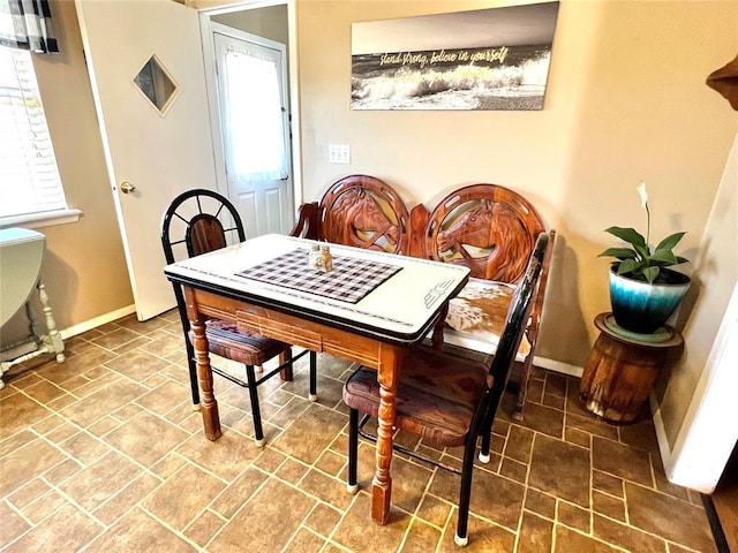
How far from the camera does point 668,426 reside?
1.74m

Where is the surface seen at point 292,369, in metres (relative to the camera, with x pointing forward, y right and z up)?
(2.24, -0.45, -0.55)

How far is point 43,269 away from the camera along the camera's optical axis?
7.78ft

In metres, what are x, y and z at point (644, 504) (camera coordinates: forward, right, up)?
(1.49, 1.08, -0.89)

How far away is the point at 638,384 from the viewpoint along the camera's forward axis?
178 centimetres

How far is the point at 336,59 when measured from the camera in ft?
7.86

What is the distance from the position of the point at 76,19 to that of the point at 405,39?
1986mm

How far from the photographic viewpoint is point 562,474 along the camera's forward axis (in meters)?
1.61

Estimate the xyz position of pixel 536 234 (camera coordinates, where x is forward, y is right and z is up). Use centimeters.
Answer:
(209, 92, 23)

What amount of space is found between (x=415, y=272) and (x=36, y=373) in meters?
2.27

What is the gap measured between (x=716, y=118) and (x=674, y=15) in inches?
19.2

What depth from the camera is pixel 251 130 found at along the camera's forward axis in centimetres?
349

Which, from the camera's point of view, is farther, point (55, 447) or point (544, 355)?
point (544, 355)

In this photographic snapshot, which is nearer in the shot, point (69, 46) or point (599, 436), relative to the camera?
point (599, 436)

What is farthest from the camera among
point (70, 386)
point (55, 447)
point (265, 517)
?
point (70, 386)

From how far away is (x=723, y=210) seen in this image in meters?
1.68

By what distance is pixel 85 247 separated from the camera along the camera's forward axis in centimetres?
257

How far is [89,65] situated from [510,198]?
8.33ft

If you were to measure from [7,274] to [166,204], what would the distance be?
1054mm

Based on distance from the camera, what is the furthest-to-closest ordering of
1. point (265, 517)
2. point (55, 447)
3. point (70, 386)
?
point (70, 386), point (55, 447), point (265, 517)

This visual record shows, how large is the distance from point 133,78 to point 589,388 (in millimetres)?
3233

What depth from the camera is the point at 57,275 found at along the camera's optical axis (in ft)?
8.05

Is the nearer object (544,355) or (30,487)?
(30,487)
